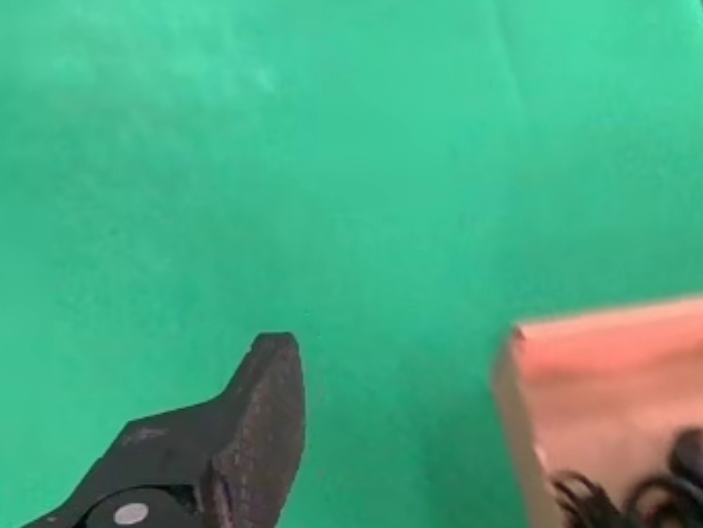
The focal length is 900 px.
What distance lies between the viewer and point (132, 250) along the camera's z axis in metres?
0.42

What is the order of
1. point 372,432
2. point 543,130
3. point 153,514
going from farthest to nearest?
point 543,130 → point 372,432 → point 153,514

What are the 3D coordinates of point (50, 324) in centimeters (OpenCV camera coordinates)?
(-11.9, 2.6, 39.6)

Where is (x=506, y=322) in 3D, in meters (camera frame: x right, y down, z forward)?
(0.072, 0.027, 0.412)

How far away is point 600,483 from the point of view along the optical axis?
1.194ft

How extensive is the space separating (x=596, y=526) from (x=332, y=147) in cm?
22.5

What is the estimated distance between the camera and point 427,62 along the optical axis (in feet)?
1.64

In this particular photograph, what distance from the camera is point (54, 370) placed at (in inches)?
15.17

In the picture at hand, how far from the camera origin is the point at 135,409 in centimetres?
37.8

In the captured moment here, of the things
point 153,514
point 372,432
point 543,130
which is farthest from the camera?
point 543,130

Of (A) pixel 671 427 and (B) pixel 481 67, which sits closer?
(A) pixel 671 427

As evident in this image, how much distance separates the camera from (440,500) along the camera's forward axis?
0.36 metres

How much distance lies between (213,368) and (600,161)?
0.23 metres

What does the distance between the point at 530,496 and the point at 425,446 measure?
4.9 cm

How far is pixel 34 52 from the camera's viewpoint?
18.80 inches

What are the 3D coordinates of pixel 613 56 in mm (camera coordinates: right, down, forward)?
(154, -123, 519)

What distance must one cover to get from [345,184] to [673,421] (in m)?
0.19

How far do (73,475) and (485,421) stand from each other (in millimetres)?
162

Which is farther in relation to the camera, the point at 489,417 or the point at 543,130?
the point at 543,130

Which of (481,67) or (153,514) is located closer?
(153,514)

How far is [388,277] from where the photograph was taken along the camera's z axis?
0.42 meters

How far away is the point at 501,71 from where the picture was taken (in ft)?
1.65

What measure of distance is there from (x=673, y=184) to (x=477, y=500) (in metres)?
0.21
